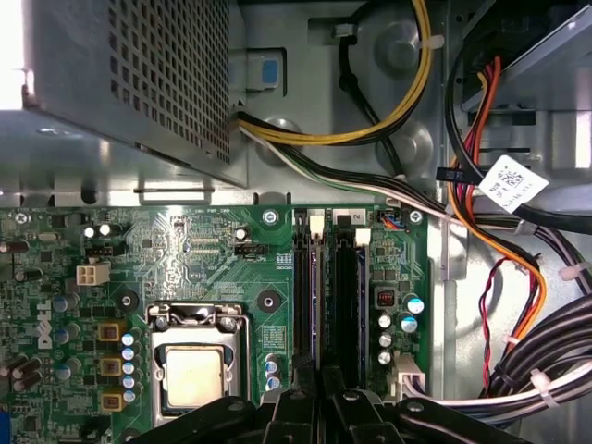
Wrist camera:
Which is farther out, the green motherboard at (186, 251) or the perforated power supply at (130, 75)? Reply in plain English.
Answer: The green motherboard is more distant.
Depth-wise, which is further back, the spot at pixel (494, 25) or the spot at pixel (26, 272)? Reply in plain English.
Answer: My answer is the spot at pixel (26, 272).
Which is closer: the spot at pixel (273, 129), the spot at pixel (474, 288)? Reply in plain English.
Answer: The spot at pixel (273, 129), it seems.
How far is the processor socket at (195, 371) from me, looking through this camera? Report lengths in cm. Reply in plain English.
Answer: Depth: 18.5 centimetres.
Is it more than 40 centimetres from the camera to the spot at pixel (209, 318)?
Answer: no
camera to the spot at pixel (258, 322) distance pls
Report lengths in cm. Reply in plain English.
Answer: Roughly 18.8 centimetres from the viewpoint.
